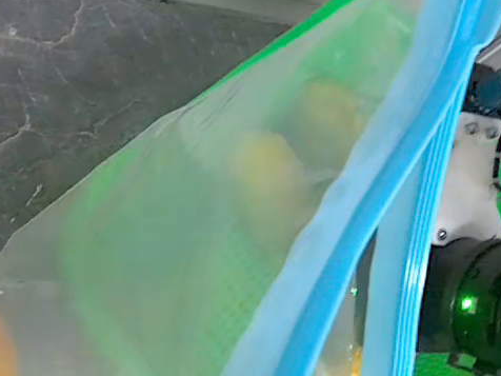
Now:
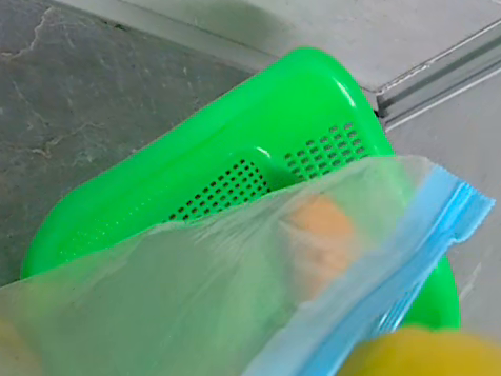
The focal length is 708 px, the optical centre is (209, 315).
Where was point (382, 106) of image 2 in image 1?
hidden
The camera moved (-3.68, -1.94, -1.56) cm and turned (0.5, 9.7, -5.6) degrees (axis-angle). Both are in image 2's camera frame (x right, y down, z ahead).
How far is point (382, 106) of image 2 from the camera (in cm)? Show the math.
In image 1: hidden, so can't triangulate
Depth by eye ≈ 84.6 cm
